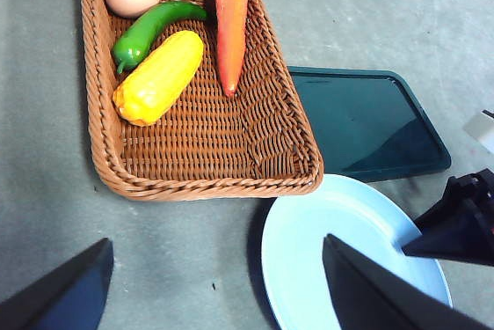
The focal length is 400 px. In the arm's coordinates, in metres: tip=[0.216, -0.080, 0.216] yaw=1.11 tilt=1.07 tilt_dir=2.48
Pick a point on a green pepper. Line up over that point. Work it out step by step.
Green pepper: pixel (147, 26)
Spot straight below the gripper: below the picture
Error right in the picture ~ -0.028 m
Error up in the picture ~ 0.286 m
Picture right, in the arm's axes = (cos(yaw), sin(yaw)) = (cos(1.11), sin(1.11)) = (0.445, 0.896)
Picture up, in the arm's axes = (-sin(yaw), cos(yaw)) = (-0.896, 0.445)
Move = error right * picture right + error up * picture up = -0.028 * (0.445, 0.896) + 0.286 * (-0.896, 0.445) = (-0.269, 0.102) m
Goal = tip + move = (0.216, -0.080) + (-0.269, 0.102) = (-0.053, 0.022) m
Length of the move = sqrt((-0.269)**2 + 0.102**2) = 0.288 m
Lined up before the move (within 0.02 m)? 0.288 >= 0.02, so no
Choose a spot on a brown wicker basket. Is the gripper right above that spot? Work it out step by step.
Brown wicker basket: pixel (195, 190)
Spot straight below the gripper: below the picture
Error right in the picture ~ 0.027 m
Error up in the picture ~ 0.104 m
Picture right, in the arm's axes = (cos(yaw), sin(yaw)) = (cos(1.11), sin(1.11)) = (0.445, 0.896)
Picture up, in the arm's axes = (-sin(yaw), cos(yaw)) = (-0.896, 0.445)
Move = error right * picture right + error up * picture up = 0.027 * (0.445, 0.896) + 0.104 * (-0.896, 0.445) = (-0.081, 0.070) m
Goal = tip + move = (0.216, -0.080) + (-0.081, 0.070) = (0.135, -0.010) m
Length of the move = sqrt((-0.081)**2 + 0.070**2) = 0.107 m
Lined up (within 0.02 m)? 0.107 >= 0.02, so no
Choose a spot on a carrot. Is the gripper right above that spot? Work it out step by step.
Carrot: pixel (231, 19)
Spot straight below the gripper: below the picture
Error right in the picture ~ 0.057 m
Error up in the picture ~ 0.322 m
Picture right, in the arm's axes = (cos(yaw), sin(yaw)) = (cos(1.11), sin(1.11)) = (0.445, 0.896)
Picture up, in the arm's axes = (-sin(yaw), cos(yaw)) = (-0.896, 0.445)
Move = error right * picture right + error up * picture up = 0.057 * (0.445, 0.896) + 0.322 * (-0.896, 0.445) = (-0.263, 0.194) m
Goal = tip + move = (0.216, -0.080) + (-0.263, 0.194) = (-0.047, 0.114) m
Length of the move = sqrt((-0.263)**2 + 0.194**2) = 0.327 m
Lined up (within 0.02 m)? 0.327 >= 0.02, so no
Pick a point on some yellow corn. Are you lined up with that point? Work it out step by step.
Yellow corn: pixel (157, 77)
Spot straight below the gripper: below the picture
Error right in the picture ~ -0.012 m
Error up in the picture ~ 0.206 m
Picture right, in the arm's axes = (cos(yaw), sin(yaw)) = (cos(1.11), sin(1.11)) = (0.445, 0.896)
Picture up, in the arm's axes = (-sin(yaw), cos(yaw)) = (-0.896, 0.445)
Move = error right * picture right + error up * picture up = -0.012 * (0.445, 0.896) + 0.206 * (-0.896, 0.445) = (-0.190, 0.081) m
Goal = tip + move = (0.216, -0.080) + (-0.190, 0.081) = (0.026, 0.001) m
Length of the move = sqrt((-0.190)**2 + 0.081**2) = 0.207 m
Lined up (within 0.02 m)? 0.207 >= 0.02, so no
